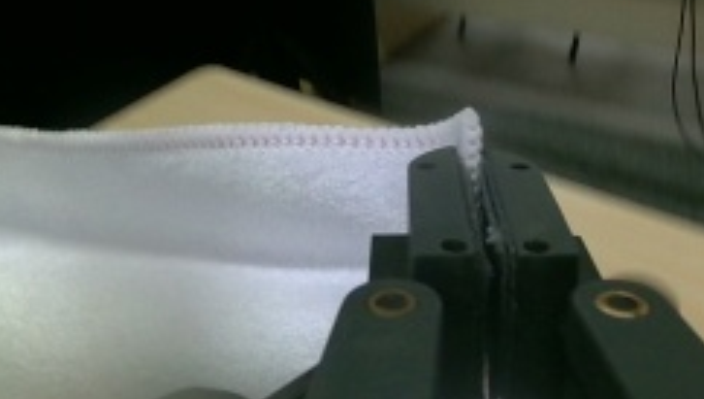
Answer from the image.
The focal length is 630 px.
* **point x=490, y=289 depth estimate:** 81 mm
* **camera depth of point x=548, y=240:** 77 mm
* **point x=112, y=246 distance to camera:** 170 mm
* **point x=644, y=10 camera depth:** 1358 mm
